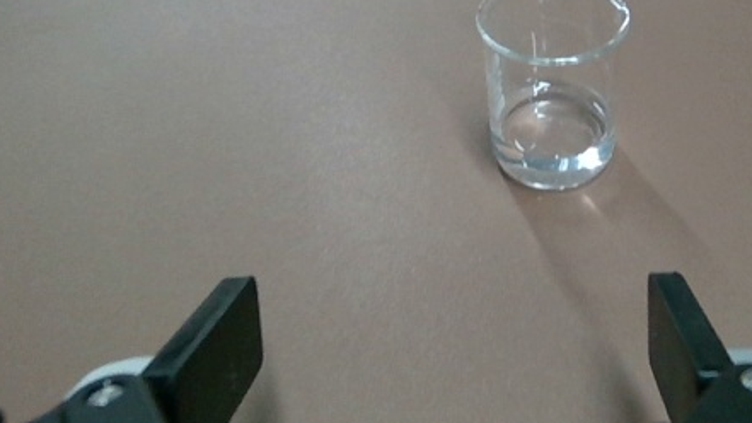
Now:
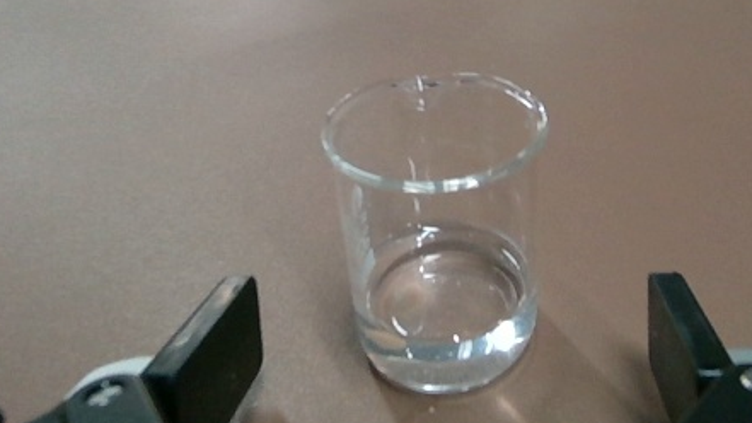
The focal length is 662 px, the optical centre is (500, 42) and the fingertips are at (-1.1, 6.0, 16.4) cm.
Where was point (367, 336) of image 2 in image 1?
[498, 149]
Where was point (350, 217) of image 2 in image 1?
[491, 72]
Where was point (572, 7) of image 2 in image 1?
out of view
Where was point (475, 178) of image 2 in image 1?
[577, 57]
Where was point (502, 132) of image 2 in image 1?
[598, 24]
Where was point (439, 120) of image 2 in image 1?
[554, 11]
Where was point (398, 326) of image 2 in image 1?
[518, 145]
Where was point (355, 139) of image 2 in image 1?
[497, 22]
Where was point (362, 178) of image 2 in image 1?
[501, 50]
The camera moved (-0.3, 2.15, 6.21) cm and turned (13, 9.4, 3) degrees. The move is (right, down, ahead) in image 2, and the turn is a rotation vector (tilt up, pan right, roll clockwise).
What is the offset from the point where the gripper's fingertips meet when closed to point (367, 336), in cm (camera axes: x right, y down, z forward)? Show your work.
Same point in image 1: (498, 149)
Lens distortion: small, but the point shifts too little to triangulate reliably
Depth by eye ≈ 15.5 cm
Right of the camera = (x − centre x) × depth ÷ focal length = (367 − 500) × 15.5 ÷ 662 = -3.1 cm
Down from the camera = (y − centre y) × depth ÷ focal length = (336 − 42) × 15.5 ÷ 662 = 6.9 cm
From the fingertips = (right, down, depth) − fingertips = (-3.1, 6.9, 15.5) − (-1.1, 6.0, 16.4) = (-2.0, 0.9, -0.9) cm
Between the fingers? maybe
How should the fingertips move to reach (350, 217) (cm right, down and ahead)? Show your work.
Same point in image 1: (491, 72)
Lens distortion: small
With the camera's turn undone = (491, 72) rotated by (-13, -9.4, -3) degrees = (384, 232)
Disparity in x = 384 − 350 = 34 px
Pixels from centre = 384 − 500 = -116 px
Depth = (focal length × move right − pixels from centre × move ahead) ÷ disparity = (662 × (-0.3) − (-116) × 6.21) ÷ 34 = (-198.6 − (-720.36)) ÷ 34 = 521.76 ÷ 34 = 15.3 cm
Right of the camera = (x − centre x) × depth ÷ focal length = (350 − 500) × 15.3 ÷ 662 = -3.5 cm
Down from the camera = (y − centre y) × depth ÷ focal length = (217 − 42) × 15.3 ÷ 662 = 4.0 cm
From the fingertips = (right, down, depth) − fingertips = (-3.5, 4.0, 15.3) − (-1.1, 6.0, 16.4) = (-2.4, -2.0, -1.1) cm
Between the fingers? no
